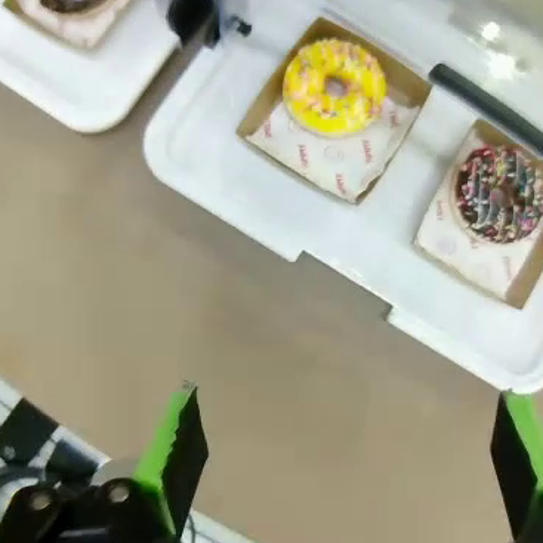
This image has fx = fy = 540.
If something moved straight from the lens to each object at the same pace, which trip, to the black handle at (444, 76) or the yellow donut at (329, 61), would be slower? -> The yellow donut.
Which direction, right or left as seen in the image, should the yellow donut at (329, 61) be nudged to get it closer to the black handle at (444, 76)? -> Right.
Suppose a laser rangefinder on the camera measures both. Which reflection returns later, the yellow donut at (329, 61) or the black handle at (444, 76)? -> The yellow donut.
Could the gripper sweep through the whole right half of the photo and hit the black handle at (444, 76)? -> Yes.
